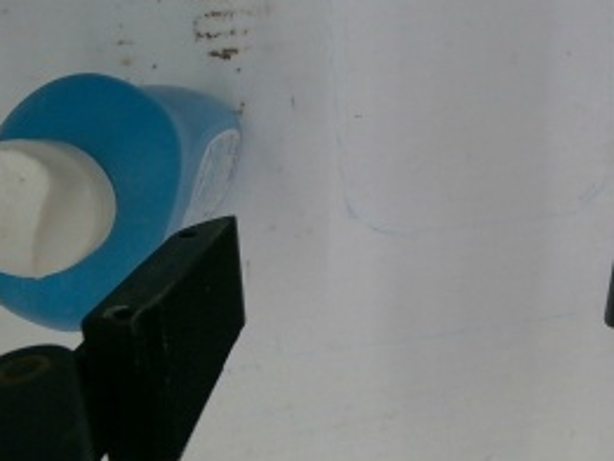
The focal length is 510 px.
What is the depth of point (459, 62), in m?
0.32
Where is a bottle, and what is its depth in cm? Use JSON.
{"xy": [99, 172], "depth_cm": 13.1}
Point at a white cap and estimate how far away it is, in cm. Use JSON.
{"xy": [31, 189], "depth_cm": 11.1}
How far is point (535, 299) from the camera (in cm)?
35.1
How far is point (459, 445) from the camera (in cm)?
36.3
